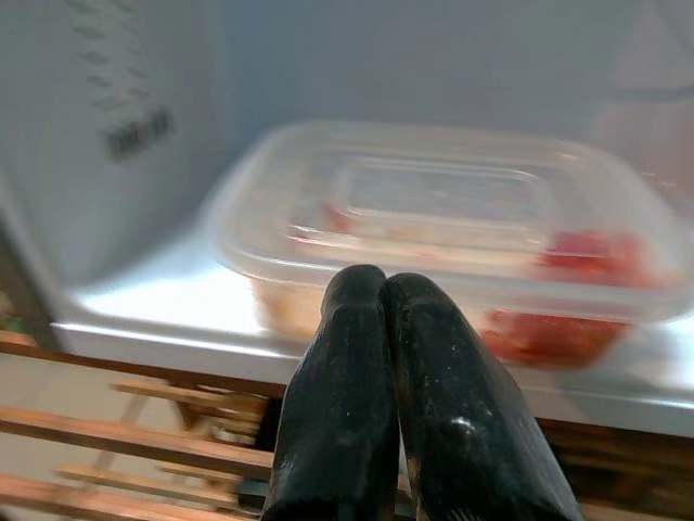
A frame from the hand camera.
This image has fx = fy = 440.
Estimate the camera's range to pixel (x=156, y=136).
Answer:
Seen from the camera, pixel (x=156, y=136) lies at a depth of 10.2 in.
For pixel (x=673, y=386) and pixel (x=260, y=262), how much farther from the camera is the first?
Answer:
Measured from the camera, pixel (x=673, y=386) sits behind pixel (x=260, y=262) by 1.1 in.
If you stretched a string from pixel (x=156, y=136) straight to pixel (x=253, y=193), how long would it be?
Answer:
Going straight from pixel (x=156, y=136) to pixel (x=253, y=193) covers 4.3 in.
Distance of pixel (x=273, y=138) from the lens?
Answer:
The distance between the camera and pixel (x=273, y=138) comes out to 8.8 in.
Which is farther from the spot the photo was taken from, pixel (x=205, y=287) or pixel (x=253, y=193)?
Answer:
In terms of distance to the camera, between pixel (x=205, y=287) and pixel (x=253, y=193) the larger belongs to pixel (x=205, y=287).
I'd like the distance from the camera to pixel (x=524, y=340).
Answer:
The camera depth at pixel (x=524, y=340) is 7.1 in.
How far is it from pixel (x=273, y=138) over to pixel (x=205, y=287)?
Answer:
Pixel (x=273, y=138) and pixel (x=205, y=287) are 3.3 in apart.
